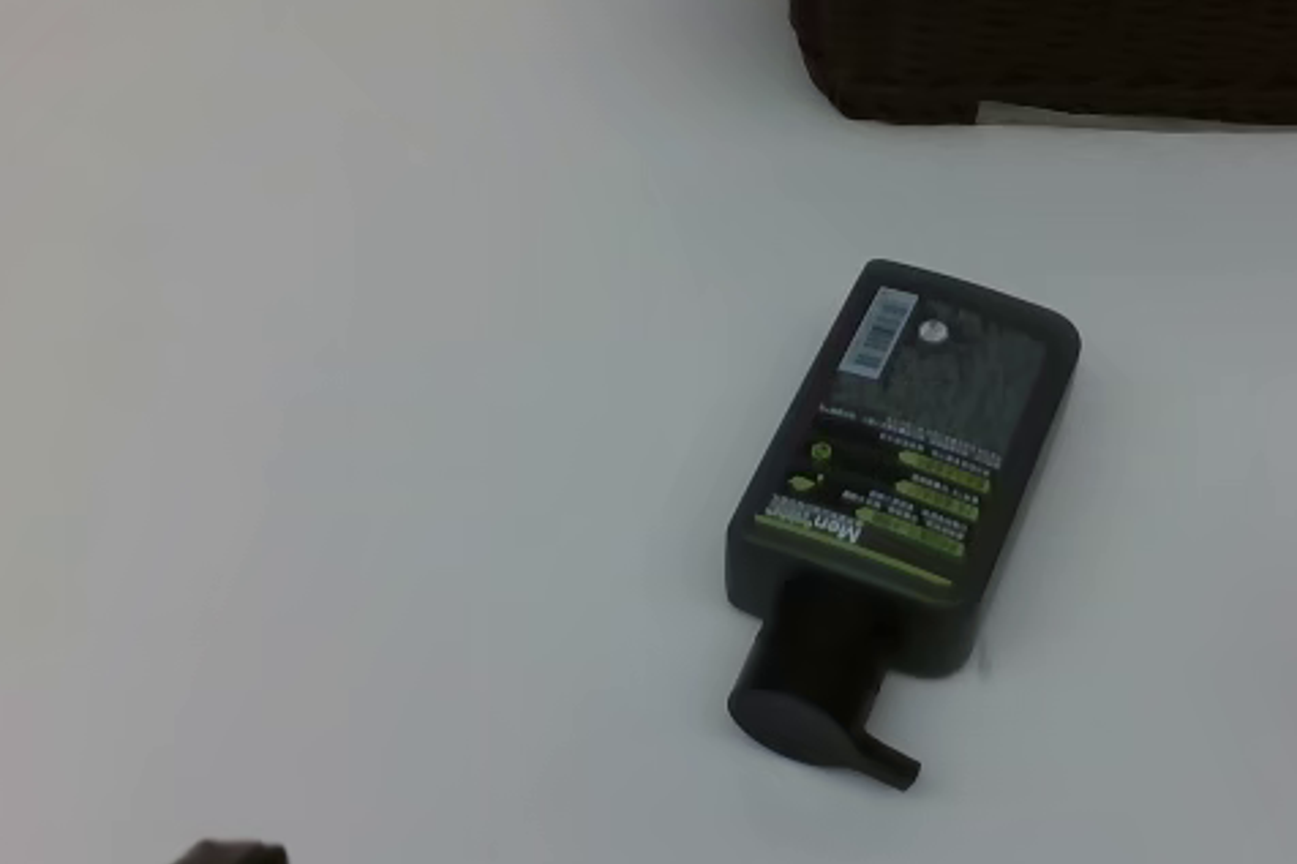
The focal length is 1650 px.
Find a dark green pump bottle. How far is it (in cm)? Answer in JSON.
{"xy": [905, 475], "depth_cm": 41.6}
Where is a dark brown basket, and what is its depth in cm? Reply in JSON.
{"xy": [1194, 9], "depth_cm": 49.1}
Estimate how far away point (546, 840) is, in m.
0.395
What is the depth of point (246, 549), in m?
0.438
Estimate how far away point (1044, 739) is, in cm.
41.1
